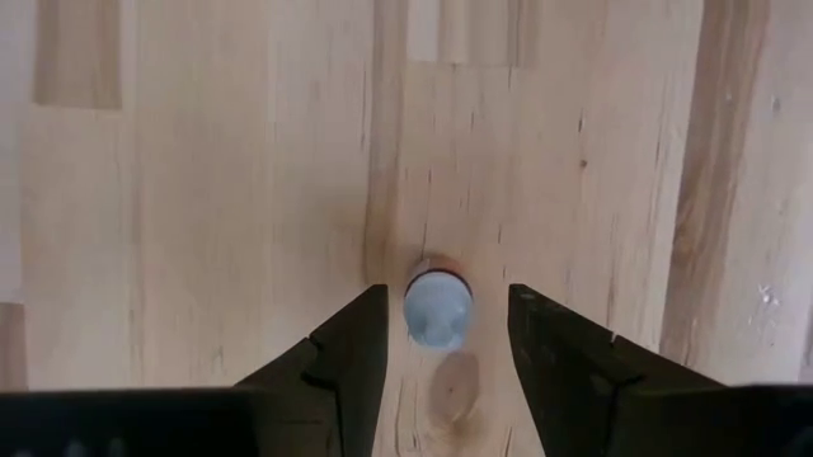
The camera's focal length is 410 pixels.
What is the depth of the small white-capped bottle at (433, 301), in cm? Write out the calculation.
True span ≈ 1.7 cm
Edges: (405, 295), (472, 310)
Apparent span = √((472 − 405)² + (310 − 295)²) = 69 px
Depth = focal length × true span ÷ apparent span = 410 × 1.7 ÷ 69 = 10.1 cm
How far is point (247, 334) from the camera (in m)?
0.14
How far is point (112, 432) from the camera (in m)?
0.04
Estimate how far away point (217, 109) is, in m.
0.13
